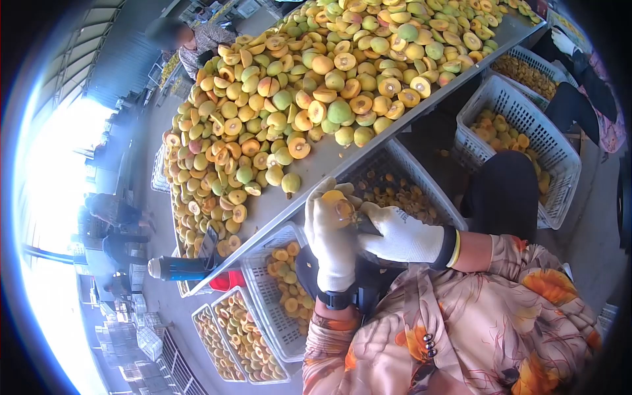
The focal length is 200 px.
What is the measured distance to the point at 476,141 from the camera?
506 millimetres

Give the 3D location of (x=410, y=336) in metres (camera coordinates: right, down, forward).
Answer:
(0.110, 0.171, 0.204)

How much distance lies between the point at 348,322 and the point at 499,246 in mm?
280

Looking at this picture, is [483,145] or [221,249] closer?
[483,145]

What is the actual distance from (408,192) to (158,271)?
1050 millimetres

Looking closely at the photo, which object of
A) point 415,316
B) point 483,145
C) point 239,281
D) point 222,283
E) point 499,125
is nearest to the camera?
point 415,316

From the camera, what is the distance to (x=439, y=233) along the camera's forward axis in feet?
0.856

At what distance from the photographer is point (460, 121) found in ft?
1.663

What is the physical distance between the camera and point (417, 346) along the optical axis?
0.182 metres

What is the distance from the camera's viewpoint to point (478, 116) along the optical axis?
26.45 inches

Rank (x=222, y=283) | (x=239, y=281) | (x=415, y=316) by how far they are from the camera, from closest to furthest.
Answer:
1. (x=415, y=316)
2. (x=239, y=281)
3. (x=222, y=283)

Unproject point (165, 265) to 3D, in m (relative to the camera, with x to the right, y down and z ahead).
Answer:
(-0.585, 0.226, 0.544)

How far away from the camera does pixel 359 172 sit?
93.0 cm

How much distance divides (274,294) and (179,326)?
1.974 meters

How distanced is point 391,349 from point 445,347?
2.97 inches

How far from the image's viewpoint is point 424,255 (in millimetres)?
261

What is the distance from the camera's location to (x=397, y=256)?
0.274 m

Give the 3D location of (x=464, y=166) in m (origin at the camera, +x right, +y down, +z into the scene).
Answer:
(0.606, -0.164, 0.722)

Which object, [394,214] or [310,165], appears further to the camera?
[310,165]

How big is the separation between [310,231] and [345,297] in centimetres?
12.6

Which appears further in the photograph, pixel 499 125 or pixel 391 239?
pixel 499 125

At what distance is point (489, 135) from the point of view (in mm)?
546

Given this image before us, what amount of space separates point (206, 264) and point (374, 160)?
85.5cm
